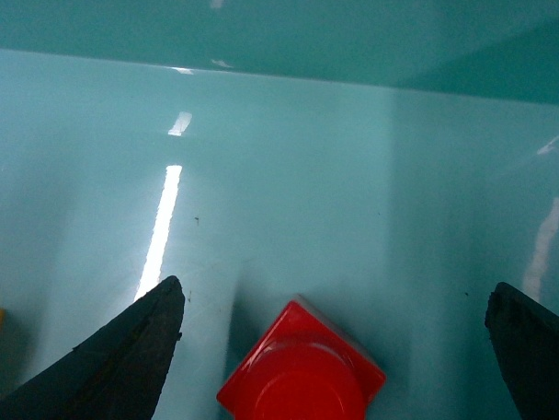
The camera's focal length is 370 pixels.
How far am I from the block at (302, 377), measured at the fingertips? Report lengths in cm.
About 3.1 cm
